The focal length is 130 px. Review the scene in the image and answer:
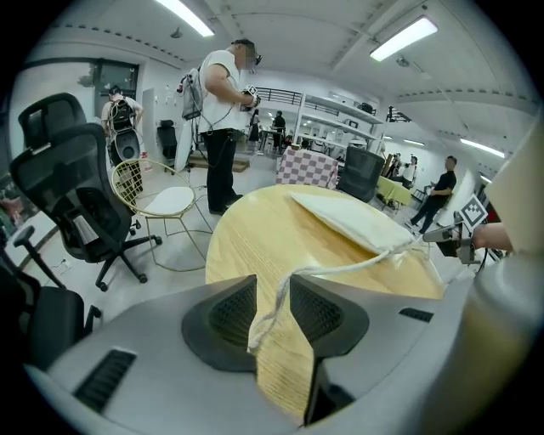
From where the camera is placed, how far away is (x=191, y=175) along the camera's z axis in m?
2.399

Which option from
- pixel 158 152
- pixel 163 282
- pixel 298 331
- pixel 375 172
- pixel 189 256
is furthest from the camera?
pixel 158 152

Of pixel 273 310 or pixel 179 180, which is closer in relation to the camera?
pixel 273 310

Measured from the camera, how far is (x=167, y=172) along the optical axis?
2.412m

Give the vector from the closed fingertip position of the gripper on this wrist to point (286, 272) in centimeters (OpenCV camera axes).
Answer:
(1.1, 3.0, 6.3)

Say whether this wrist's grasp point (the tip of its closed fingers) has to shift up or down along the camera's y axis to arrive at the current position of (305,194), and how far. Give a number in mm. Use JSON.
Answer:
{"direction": "up", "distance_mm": 117}

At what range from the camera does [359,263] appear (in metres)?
0.194

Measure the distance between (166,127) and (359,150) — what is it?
3612mm

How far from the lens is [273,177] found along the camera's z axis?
2932 millimetres

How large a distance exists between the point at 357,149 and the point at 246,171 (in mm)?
2421

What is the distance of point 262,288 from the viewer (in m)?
0.148

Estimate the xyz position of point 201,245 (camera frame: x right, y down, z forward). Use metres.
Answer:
(-0.646, 0.288, 1.054)

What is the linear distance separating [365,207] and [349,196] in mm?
83

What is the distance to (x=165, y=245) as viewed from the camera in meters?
0.933

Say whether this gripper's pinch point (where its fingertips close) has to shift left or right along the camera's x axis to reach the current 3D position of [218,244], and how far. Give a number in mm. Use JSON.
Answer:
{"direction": "left", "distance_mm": 95}

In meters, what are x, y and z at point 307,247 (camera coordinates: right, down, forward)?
(0.061, 0.059, 0.219)

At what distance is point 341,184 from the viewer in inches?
66.21

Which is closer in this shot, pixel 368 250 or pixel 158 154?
pixel 368 250

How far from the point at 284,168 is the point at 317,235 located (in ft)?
4.411

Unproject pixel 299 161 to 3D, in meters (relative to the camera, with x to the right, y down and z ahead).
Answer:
(0.311, -0.613, 1.399)

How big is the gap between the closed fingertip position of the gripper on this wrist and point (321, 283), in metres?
0.041

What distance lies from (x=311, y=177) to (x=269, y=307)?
5.049 feet

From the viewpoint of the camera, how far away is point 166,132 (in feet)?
6.617

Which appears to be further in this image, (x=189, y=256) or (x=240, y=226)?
(x=189, y=256)

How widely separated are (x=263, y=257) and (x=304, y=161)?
143.1 centimetres

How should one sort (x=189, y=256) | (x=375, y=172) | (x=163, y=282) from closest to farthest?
(x=163, y=282)
(x=189, y=256)
(x=375, y=172)

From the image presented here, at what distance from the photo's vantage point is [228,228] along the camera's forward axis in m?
0.225
